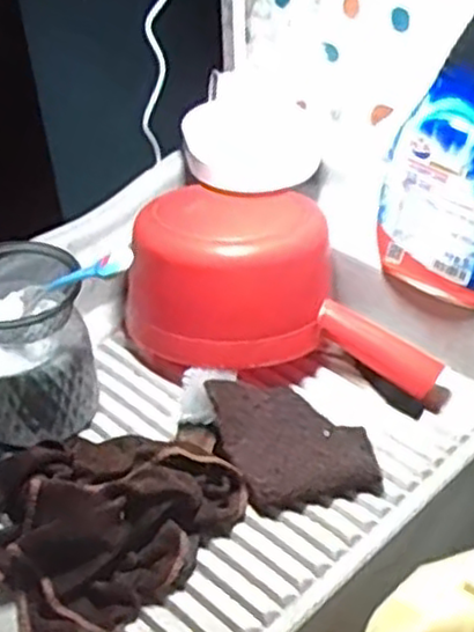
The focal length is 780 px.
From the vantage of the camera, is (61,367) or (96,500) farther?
(61,367)

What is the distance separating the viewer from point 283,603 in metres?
0.502

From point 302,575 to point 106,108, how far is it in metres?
1.258

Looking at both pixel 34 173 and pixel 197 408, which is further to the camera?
pixel 34 173

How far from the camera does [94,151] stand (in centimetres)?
161.5

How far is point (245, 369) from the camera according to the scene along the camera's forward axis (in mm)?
649

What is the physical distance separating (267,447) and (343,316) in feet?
0.470

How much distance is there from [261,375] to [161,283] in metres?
0.114

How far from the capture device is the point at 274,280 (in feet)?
2.081

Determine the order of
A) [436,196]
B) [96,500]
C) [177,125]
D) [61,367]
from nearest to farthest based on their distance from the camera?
1. [96,500]
2. [61,367]
3. [436,196]
4. [177,125]

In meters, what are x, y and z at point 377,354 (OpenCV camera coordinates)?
(0.116, 0.034, 0.662)

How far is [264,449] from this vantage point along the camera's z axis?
0.590m

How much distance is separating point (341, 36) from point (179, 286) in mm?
273

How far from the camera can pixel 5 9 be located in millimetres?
1308

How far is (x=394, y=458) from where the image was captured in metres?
0.613

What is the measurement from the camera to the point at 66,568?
487 millimetres

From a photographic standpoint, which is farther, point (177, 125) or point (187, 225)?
point (177, 125)

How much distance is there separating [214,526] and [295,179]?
33.8 cm

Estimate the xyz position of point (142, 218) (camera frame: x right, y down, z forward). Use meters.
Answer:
(-0.079, -0.079, 0.672)

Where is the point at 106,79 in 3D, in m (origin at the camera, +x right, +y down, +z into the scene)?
(-0.250, -0.439, 1.569)

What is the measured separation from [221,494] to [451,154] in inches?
11.72

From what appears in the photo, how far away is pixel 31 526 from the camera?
1.630ft

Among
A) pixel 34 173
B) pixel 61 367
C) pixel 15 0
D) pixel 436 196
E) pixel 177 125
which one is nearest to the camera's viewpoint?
pixel 61 367
